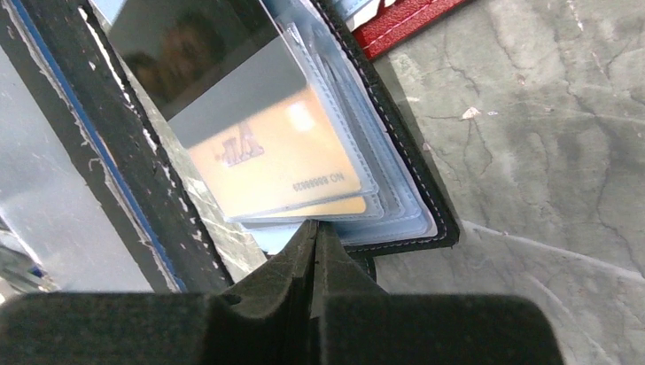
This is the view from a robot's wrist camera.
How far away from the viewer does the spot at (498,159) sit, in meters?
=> 0.105
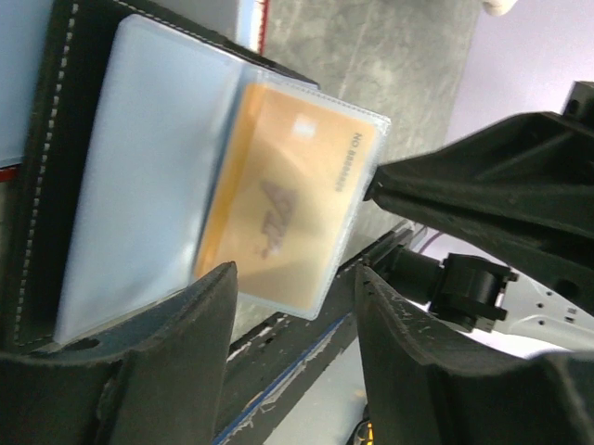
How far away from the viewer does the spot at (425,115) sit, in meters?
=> 0.501
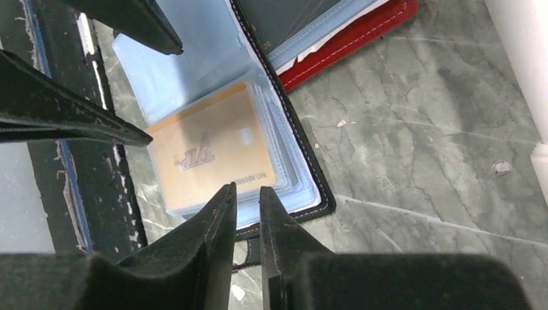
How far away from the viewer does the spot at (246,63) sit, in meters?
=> 0.183
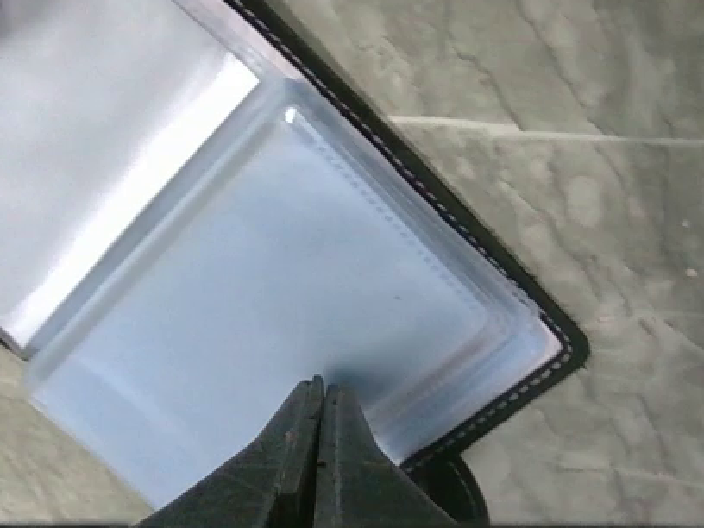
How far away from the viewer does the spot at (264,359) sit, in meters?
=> 0.156
